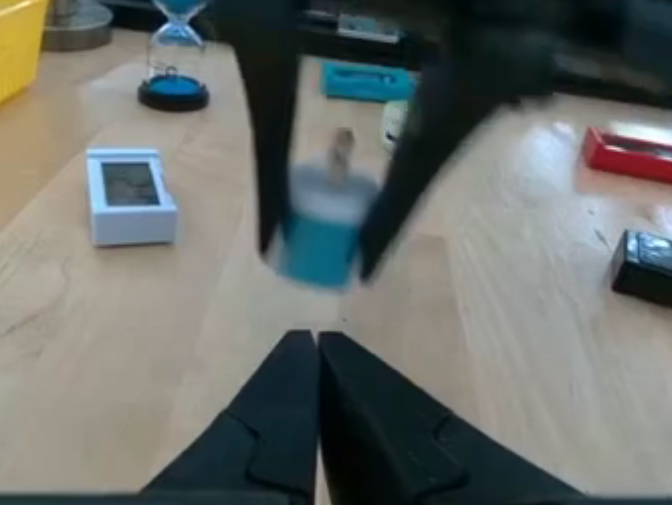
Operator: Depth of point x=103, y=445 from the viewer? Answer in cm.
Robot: 17.7 centimeters or so.
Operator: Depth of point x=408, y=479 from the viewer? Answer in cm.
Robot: 6.3 centimeters or so.
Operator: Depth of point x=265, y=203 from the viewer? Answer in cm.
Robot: 20.1 centimeters or so.
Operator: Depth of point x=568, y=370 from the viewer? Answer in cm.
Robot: 24.3 centimeters or so.
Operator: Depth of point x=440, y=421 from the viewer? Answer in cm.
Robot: 7.6 centimeters or so.
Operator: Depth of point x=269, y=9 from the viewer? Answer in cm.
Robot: 16.8 centimeters or so.
